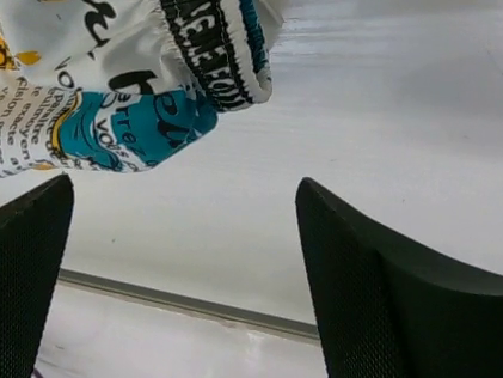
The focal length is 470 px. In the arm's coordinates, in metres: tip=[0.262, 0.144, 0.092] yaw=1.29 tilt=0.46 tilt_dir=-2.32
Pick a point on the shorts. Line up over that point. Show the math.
Shorts: pixel (25, 22)
Going straight down, the gripper lands at: (222, 128)
Error right in the picture ≈ -0.060 m
Error up in the picture ≈ 0.041 m
Picture right, in the arm's axes = (cos(yaw), sin(yaw)) = (cos(1.29), sin(1.29)) = (0.277, 0.961)
Picture up, in the arm's axes = (-sin(yaw), cos(yaw)) = (-0.961, 0.277)
Move = error right × picture right + error up × picture up = -0.060 × (0.277, 0.961) + 0.041 × (-0.961, 0.277) = (-0.056, -0.046) m
New position = tip + move = (0.262, 0.144) + (-0.056, -0.046) = (0.206, 0.098) m
Length of the move = √((-0.056)² + (-0.046)²) = 0.072 m
Lined up to begin with (within 0.02 m)? 0.072 ≥ 0.02, so no
